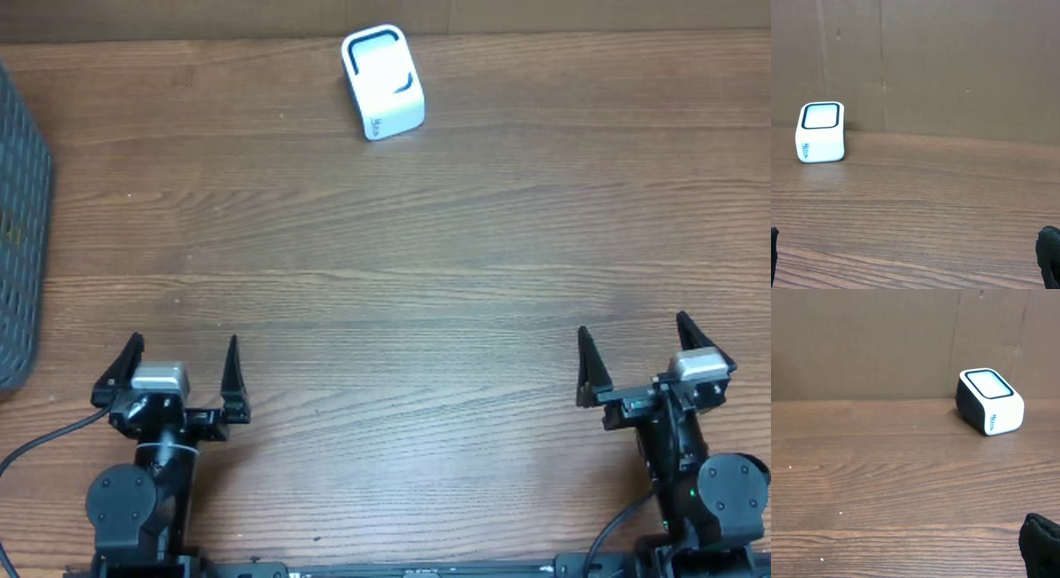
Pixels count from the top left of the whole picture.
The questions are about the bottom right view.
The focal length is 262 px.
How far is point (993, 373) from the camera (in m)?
0.521
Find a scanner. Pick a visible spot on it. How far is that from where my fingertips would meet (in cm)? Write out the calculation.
Where the fingertips would meet: pixel (886, 526), depth ≈ 9.5 cm
Scanner: pixel (990, 401), depth ≈ 45.9 cm
Ahead = object depth - fingertip depth = 45.9 - 9.5 = 36.4 cm
Right of the fingertips ≈ 18.0 cm
Down from the fingertips ≈ -9.1 cm
Straight-line distance = √(ahead² + right² + down²) = √(36.4² + 18.0² + (-9.1)²) = 41.6 cm
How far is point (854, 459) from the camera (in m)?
0.418
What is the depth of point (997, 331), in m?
0.565
